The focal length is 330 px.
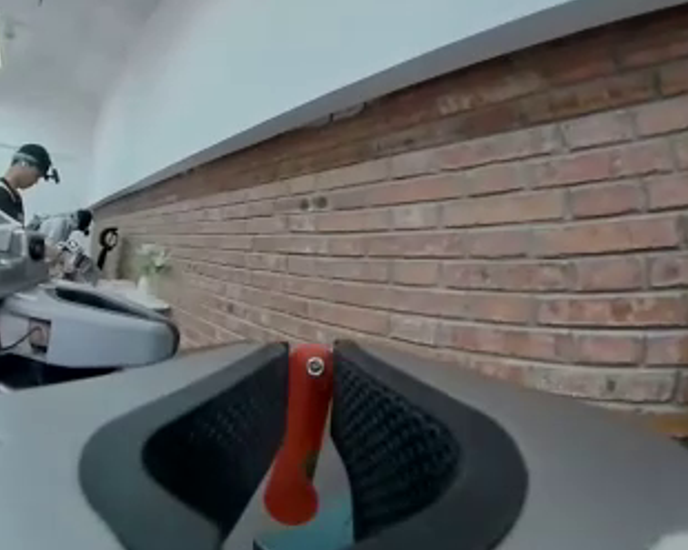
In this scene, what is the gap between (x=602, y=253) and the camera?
0.472 m

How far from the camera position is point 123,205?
2.509 meters

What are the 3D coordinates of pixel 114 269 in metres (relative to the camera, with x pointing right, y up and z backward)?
(-1.892, -0.043, -2.461)

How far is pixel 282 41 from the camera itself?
769 millimetres

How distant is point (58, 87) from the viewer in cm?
297.1

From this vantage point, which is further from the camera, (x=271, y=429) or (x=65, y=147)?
(x=65, y=147)

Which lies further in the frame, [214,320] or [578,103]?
[214,320]

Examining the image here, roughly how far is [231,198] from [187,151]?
11.34 inches

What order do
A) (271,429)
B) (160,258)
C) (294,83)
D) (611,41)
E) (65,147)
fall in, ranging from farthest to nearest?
(65,147)
(160,258)
(294,83)
(611,41)
(271,429)

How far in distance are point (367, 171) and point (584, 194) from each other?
46.5cm

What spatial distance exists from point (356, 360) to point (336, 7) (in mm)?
835

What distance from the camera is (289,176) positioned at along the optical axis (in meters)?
0.968

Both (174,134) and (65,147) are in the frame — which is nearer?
(174,134)

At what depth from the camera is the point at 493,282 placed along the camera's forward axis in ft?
1.963

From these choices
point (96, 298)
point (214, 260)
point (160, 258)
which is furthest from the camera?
point (160, 258)

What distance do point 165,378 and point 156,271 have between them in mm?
1835

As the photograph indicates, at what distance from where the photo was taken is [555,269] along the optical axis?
524 mm

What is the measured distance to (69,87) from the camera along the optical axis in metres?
3.033

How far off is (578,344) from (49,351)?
2.132 feet

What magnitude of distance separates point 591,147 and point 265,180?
90.6 cm

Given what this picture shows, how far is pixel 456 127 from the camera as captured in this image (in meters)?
0.614

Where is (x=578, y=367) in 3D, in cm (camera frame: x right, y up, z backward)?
(37.8, -16.7, -50.9)

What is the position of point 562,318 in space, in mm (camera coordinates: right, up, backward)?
(358, -86, -523)
